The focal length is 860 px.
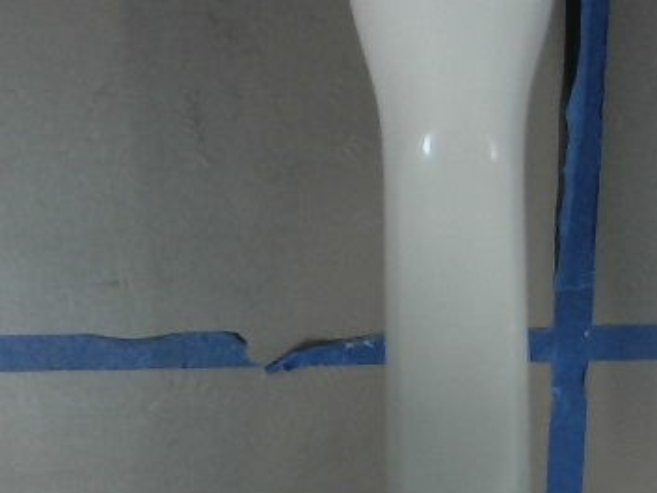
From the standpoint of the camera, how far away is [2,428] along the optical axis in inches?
9.11

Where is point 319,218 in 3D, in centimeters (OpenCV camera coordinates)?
(-0.2, -0.7, 21.2)

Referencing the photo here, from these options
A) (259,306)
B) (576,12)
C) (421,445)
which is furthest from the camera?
(259,306)

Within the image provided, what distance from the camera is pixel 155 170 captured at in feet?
0.690

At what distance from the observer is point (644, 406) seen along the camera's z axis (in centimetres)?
22.2

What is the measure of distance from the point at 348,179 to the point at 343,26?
3.6cm

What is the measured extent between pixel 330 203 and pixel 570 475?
98mm

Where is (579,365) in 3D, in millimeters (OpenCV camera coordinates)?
(65, 31, 219)

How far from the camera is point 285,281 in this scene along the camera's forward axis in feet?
0.711

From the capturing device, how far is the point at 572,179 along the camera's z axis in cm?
20.6

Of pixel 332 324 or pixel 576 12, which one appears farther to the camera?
pixel 332 324

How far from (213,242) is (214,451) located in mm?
57

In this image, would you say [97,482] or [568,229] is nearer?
[568,229]

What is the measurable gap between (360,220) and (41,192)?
7.7 centimetres

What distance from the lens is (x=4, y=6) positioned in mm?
202

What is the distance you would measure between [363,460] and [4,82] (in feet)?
0.424

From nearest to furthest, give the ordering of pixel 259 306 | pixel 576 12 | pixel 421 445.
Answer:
pixel 421 445 < pixel 576 12 < pixel 259 306

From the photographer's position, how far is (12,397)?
0.229 metres

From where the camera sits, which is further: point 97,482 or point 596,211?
point 97,482

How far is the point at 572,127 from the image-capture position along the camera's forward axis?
0.202 metres

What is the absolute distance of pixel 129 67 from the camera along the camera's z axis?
0.204 m

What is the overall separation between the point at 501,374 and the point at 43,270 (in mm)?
130

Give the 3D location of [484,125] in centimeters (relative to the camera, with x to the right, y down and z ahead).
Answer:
(2.4, -1.9, 13.1)
